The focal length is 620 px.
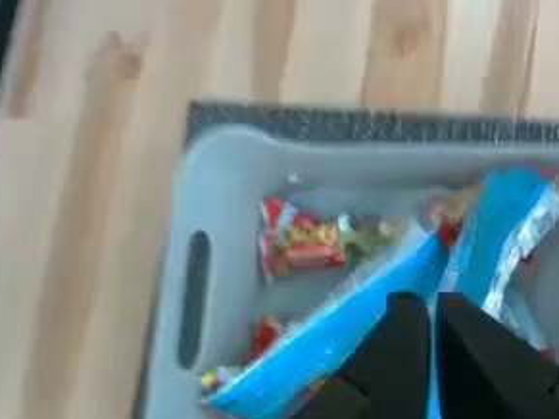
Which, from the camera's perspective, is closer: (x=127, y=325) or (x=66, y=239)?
(x=127, y=325)

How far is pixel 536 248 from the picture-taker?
0.266 metres

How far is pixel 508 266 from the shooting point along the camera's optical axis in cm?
22.2

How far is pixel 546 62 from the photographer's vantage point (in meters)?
0.291

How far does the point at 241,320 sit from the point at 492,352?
0.737 feet

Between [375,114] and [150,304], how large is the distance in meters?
0.155

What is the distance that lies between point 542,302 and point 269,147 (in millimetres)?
137

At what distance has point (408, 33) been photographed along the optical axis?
322 mm

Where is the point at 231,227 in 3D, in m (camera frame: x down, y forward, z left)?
(0.008, 0.286, 0.020)

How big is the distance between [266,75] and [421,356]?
287 millimetres

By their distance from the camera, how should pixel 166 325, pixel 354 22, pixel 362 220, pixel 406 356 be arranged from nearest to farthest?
pixel 406 356, pixel 166 325, pixel 362 220, pixel 354 22

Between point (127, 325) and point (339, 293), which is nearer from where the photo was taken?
point (339, 293)

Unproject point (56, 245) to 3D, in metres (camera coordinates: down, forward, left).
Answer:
(0.020, 0.378, 0.123)

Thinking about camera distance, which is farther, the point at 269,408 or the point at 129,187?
the point at 129,187

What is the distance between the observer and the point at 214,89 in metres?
0.360

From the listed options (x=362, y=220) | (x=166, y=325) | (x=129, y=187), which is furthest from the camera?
(x=129, y=187)

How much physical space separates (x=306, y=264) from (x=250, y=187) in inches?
1.68

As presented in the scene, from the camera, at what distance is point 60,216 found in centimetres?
38.1

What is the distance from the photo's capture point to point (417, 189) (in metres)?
0.265

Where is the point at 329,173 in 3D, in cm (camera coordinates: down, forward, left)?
(-1.6, 27.7, -2.3)

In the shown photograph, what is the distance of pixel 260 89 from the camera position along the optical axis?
348mm

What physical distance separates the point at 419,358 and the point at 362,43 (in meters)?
0.277

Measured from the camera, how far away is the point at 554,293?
26.1 centimetres
